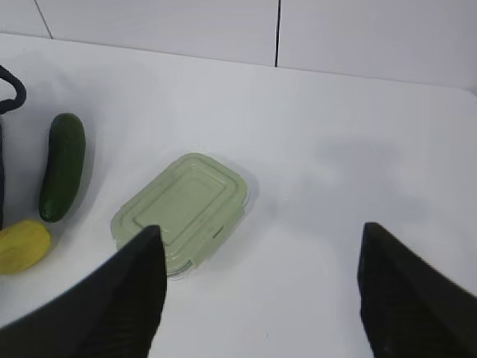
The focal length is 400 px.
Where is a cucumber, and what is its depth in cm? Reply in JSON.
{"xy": [62, 166], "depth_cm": 49.3}
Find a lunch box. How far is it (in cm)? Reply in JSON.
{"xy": [182, 209], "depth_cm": 43.1}
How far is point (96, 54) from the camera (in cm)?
68.7
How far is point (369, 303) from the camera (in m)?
0.111
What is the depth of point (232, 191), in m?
0.446
